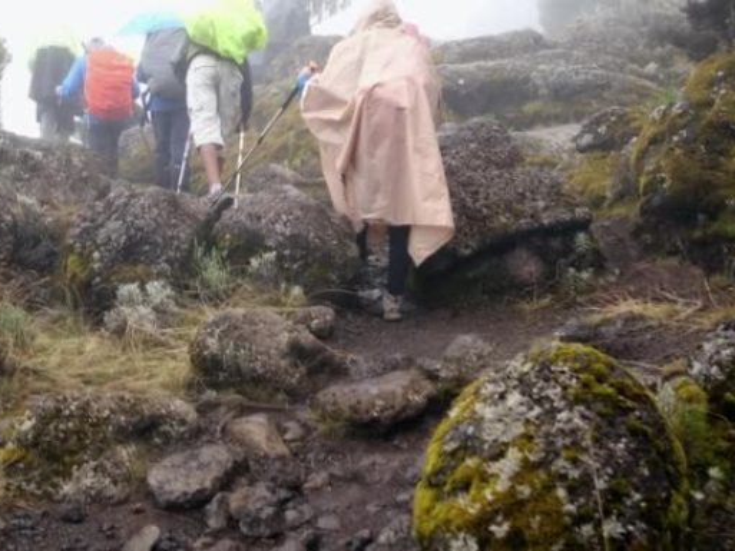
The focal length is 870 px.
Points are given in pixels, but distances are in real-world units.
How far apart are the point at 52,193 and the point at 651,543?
25.0 ft

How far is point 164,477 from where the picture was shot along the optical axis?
3.99 m

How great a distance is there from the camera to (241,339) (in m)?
5.09

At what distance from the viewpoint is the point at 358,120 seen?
21.2ft

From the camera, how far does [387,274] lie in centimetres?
696

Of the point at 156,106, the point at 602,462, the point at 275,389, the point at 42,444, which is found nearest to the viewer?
the point at 602,462

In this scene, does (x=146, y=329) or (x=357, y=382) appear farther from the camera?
(x=146, y=329)

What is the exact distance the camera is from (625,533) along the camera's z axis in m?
2.61

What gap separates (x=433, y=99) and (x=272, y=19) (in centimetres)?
1948

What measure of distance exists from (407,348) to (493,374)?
2665mm

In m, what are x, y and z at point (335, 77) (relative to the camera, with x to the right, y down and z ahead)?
(-0.25, -1.58, 6.95)

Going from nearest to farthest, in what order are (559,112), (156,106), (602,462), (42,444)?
(602,462) < (42,444) < (156,106) < (559,112)

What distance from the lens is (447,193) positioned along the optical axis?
6303mm

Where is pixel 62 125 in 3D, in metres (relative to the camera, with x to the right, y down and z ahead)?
(-4.73, -2.33, 13.27)

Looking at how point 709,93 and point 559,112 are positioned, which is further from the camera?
point 559,112

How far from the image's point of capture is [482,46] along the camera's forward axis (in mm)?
16921

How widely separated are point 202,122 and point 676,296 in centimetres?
496

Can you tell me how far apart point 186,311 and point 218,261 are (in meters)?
0.63

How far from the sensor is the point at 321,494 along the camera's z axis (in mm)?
4006

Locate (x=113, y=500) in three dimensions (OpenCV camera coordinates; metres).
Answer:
(-1.17, 1.04, 3.95)

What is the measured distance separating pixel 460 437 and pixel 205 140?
6233 mm

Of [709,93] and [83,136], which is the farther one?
[83,136]

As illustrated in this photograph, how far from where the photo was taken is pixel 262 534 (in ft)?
12.0
